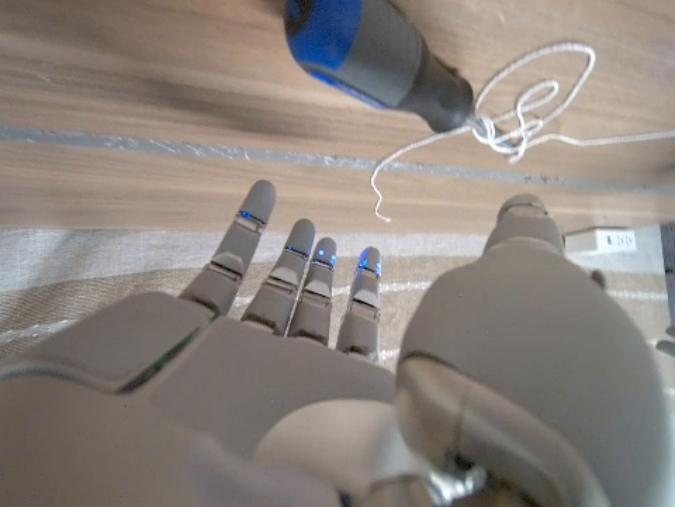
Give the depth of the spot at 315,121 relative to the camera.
207 mm

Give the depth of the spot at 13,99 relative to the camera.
167 mm

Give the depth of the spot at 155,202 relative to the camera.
326 mm

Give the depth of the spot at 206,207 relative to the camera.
355 mm

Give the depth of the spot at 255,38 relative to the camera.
142 mm

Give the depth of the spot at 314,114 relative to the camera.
199 mm

